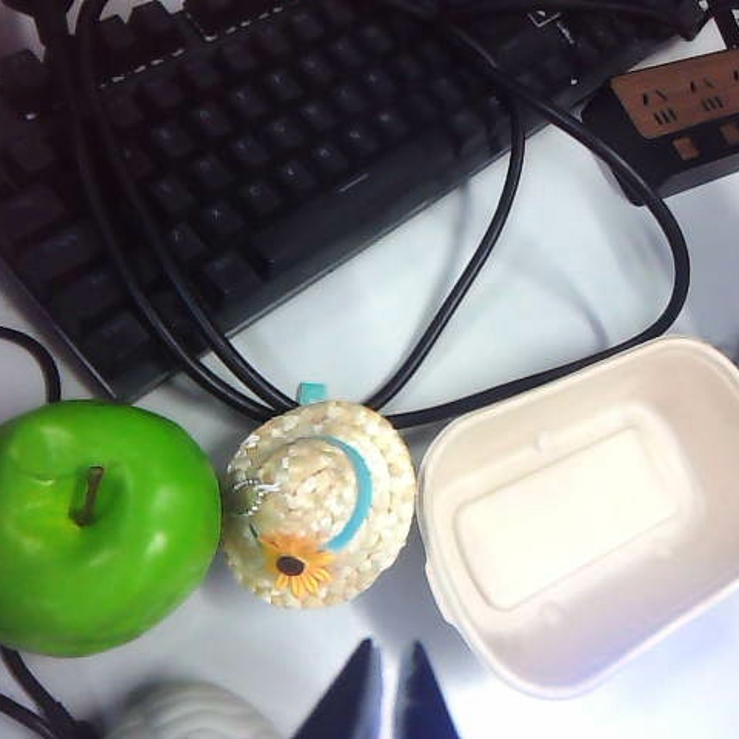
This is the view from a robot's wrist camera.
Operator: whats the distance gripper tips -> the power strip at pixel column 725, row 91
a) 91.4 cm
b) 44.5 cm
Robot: b
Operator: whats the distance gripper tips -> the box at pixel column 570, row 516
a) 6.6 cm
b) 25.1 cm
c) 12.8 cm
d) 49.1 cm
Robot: b
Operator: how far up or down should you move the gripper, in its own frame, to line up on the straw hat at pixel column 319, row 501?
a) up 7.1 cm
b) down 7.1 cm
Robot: b
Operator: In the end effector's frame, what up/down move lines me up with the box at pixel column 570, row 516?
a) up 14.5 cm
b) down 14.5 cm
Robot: b
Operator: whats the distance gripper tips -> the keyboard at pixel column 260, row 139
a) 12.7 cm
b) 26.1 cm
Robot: b
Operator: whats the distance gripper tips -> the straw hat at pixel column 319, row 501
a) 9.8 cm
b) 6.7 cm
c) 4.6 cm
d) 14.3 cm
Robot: d
